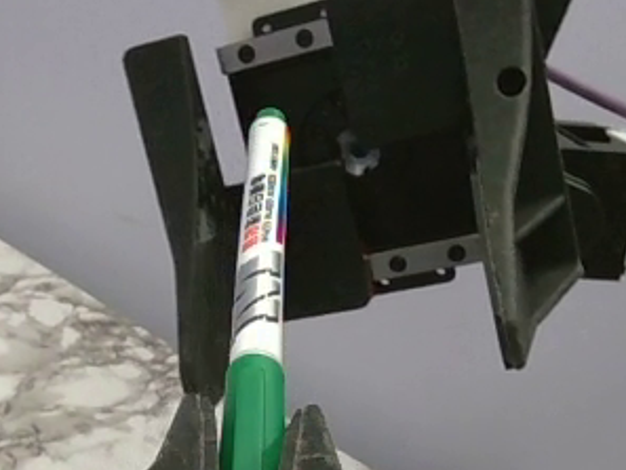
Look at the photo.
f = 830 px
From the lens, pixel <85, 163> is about 89cm away.
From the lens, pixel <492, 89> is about 23cm away.
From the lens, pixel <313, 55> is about 28cm away.
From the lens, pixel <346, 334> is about 82cm away.
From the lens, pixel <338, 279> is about 28cm away.
